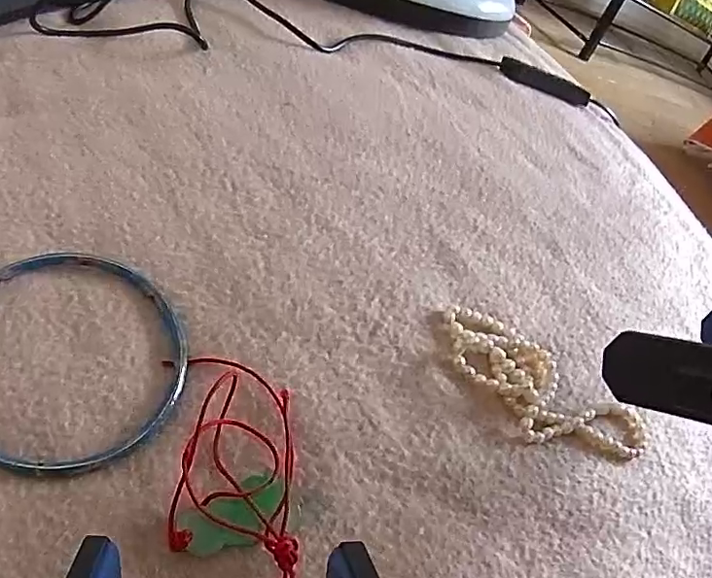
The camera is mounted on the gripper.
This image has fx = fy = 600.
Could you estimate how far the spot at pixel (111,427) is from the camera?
The depth is 138mm.

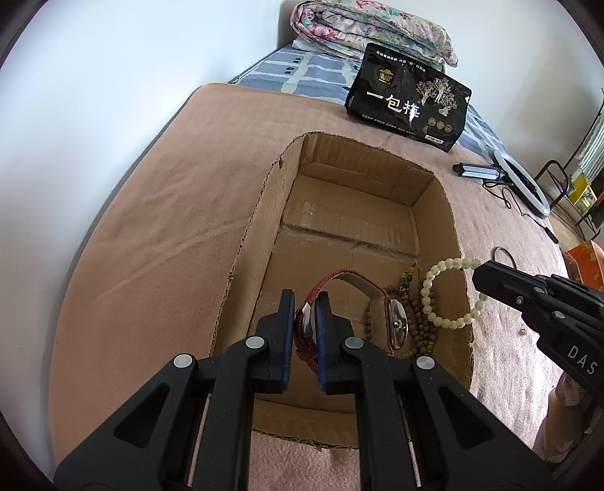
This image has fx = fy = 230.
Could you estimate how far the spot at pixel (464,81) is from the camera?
The depth is 1006mm.

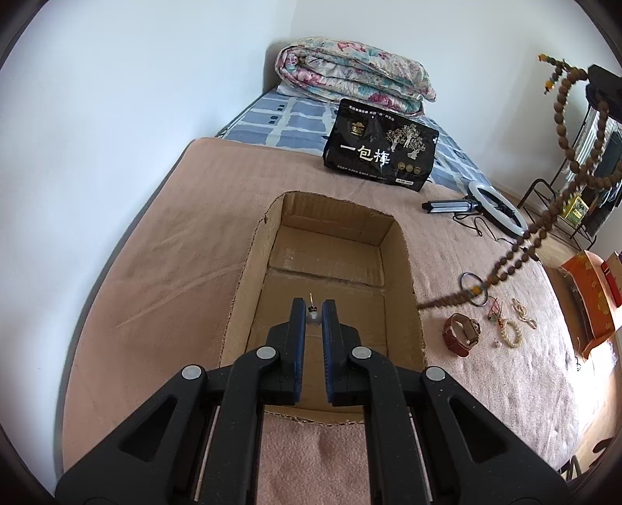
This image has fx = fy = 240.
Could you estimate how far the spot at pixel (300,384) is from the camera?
The depth is 73mm.

